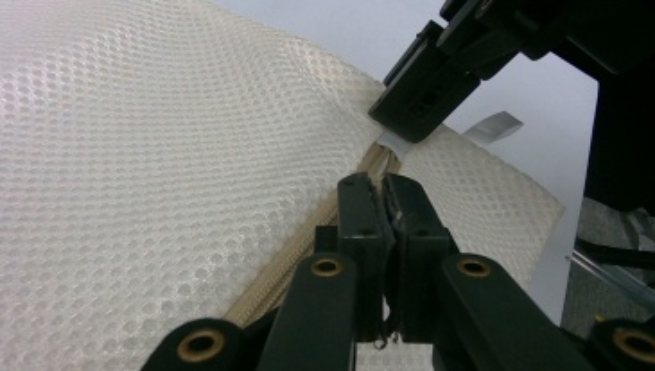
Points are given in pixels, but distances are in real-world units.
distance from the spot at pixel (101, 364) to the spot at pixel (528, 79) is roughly twelve inches
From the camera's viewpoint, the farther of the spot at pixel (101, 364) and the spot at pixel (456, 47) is the spot at pixel (456, 47).
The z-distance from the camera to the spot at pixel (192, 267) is five inches.
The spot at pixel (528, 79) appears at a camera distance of eleven inches.
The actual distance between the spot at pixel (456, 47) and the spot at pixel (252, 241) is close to four inches.
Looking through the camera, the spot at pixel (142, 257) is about five inches away.
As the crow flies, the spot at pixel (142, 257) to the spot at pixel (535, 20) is six inches.
